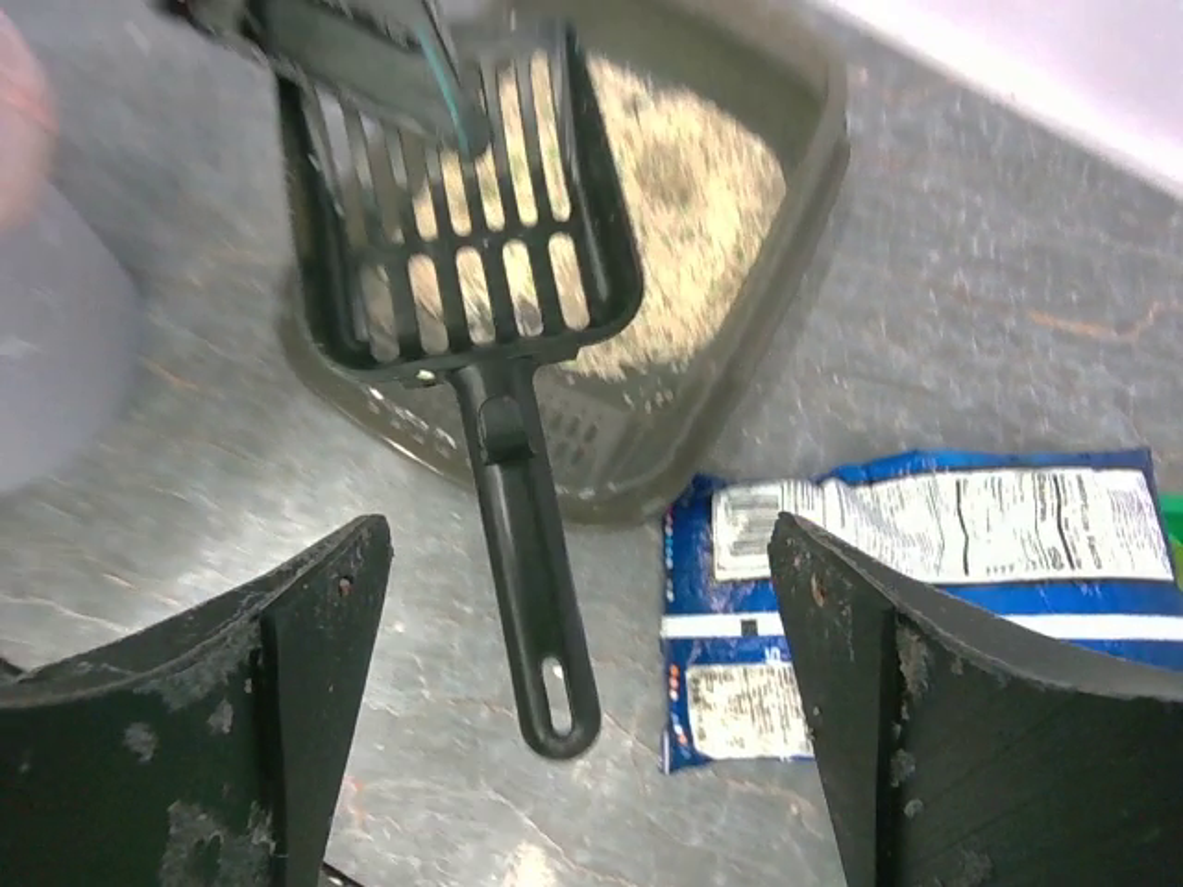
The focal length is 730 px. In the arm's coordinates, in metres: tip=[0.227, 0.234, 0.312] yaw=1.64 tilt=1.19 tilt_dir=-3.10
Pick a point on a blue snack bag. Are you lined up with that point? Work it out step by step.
Blue snack bag: at (1048, 540)
Where the gripper would land if lowered straight down: (565, 569)
Offset right in the picture ≈ 0.270 m
Offset up in the picture ≈ 0.038 m
Picture right, in the arm's axes = (cos(yaw), sin(yaw)) = (cos(1.64), sin(1.64)) = (-0.069, 0.998)
Picture up, in the arm's axes = (-sin(yaw), cos(yaw)) = (-0.998, -0.069)
Move = offset right × picture right + offset up × picture up = 0.270 × (-0.069, 0.998) + 0.038 × (-0.998, -0.069) = (-0.057, 0.267) m
New position = tip + move = (0.227, 0.234) + (-0.057, 0.267) = (0.170, 0.501) m
Distance to move = √((-0.057)² + 0.267²) = 0.273 m
Lined up (within 0.02 m)? 0.273 ≥ 0.02, so no
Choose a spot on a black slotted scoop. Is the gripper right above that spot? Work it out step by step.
Black slotted scoop: at (403, 309)
Where the gripper would land if lowered straight down: (565, 569)
Offset right in the picture ≈ -0.051 m
Offset up in the picture ≈ 0.080 m
Picture right, in the arm's axes = (cos(yaw), sin(yaw)) = (cos(1.64), sin(1.64)) = (-0.069, 0.998)
Picture up, in the arm's axes = (-sin(yaw), cos(yaw)) = (-0.998, -0.069)
Move = offset right × picture right + offset up × picture up = -0.051 × (-0.069, 0.998) + 0.080 × (-0.998, -0.069) = (-0.076, -0.056) m
New position = tip + move = (0.227, 0.234) + (-0.076, -0.056) = (0.151, 0.178) m
Distance to move = √((-0.076)² + (-0.056)²) = 0.094 m
Lined up (within 0.02 m)? 0.094 ≥ 0.02, so no
